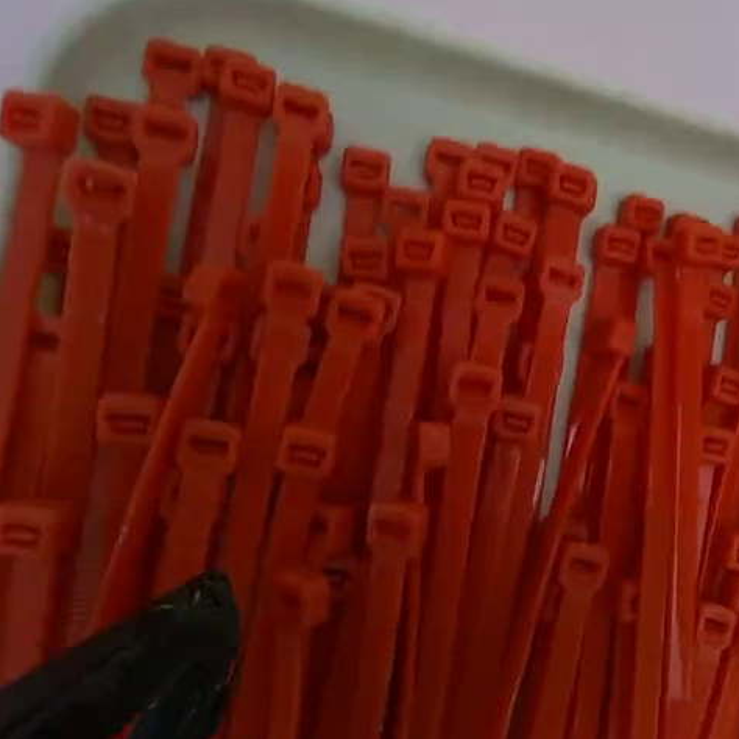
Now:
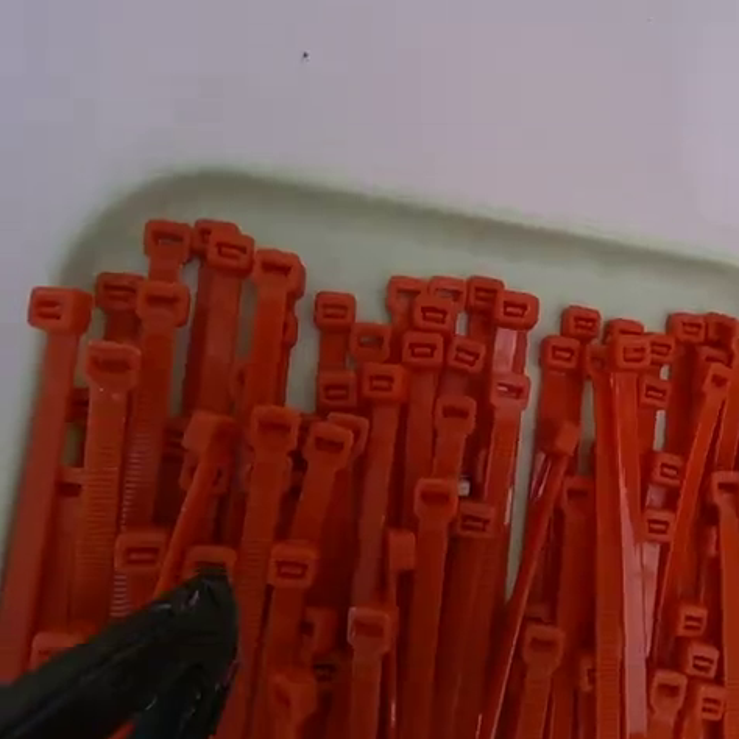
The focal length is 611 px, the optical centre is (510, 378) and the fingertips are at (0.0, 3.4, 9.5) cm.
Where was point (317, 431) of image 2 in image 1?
[341, 298]
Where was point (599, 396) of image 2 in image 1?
[661, 294]
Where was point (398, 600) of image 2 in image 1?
[426, 500]
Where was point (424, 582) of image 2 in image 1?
[457, 482]
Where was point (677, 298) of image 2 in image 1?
out of view
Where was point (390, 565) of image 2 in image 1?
[419, 459]
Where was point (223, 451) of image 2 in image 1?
[230, 312]
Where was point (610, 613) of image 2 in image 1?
[659, 538]
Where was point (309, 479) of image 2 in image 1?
[329, 354]
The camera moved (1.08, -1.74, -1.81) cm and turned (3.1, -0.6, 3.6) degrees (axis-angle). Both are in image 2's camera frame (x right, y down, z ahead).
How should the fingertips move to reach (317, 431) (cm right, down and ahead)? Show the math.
Match in image 1: (341, 298)
Lens distortion: small
With the camera's turn undone = (341, 298) rotated by (-3.1, 0.6, -3.6) degrees = (345, 342)
Shift in y = 342 - 431 = -89 px
Pixels from centre = 342 - 378 = -36 px
Depth = (focal length × move down - pixels from centre × move ahead) / shift = (611 × (-1.74) - (-36) × (-1.81)) / (-89) = (-1063.14 - 65.16) / (-89) = -1128.3 / (-89) = 12.7 cm
Right of the camera = (x - centre x) × depth / focal length = (317 - 510) × 12.7 / 611 = -4.0 cm
Down from the camera = (y - centre y) × depth / focal length = (431 - 378) × 12.7 / 611 = 1.1 cm
Offset = (right, down, depth) - fingertips = (-4.0, 1.1, 12.7) - (0.0, 3.4, 9.5) = (-4.0, -2.3, 3.2) cm
Between the fingers? no
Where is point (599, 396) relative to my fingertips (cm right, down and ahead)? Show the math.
Match in image 1: (661, 294)
Lens distortion: small
With the camera's turn undone = (661, 294) rotated by (-3.1, 0.6, -3.6) degrees = (662, 318)
Shift in y = 318 - 396 = -78 px
Pixels from centre = 318 - 378 = -60 px
Depth = (focal length × move down - pixels from centre × move ahead) / shift = (611 × (-1.74) - (-60) × (-1.81)) / (-78) = (-1063.14 - 108.6) / (-78) = -1171.74 / (-78) = 15.0 cm
Right of the camera = (x - centre x) × depth / focal length = (599 - 510) × 15.0 / 611 = 2.2 cm
Down from the camera = (y - centre y) × depth / focal length = (396 - 378) × 15.0 / 611 = 0.4 cm
Offset = (right, down, depth) - fingertips = (2.2, 0.4, 15.0) - (0.0, 3.4, 9.5) = (2.2, -3.0, 5.5) cm
Between the fingers? no
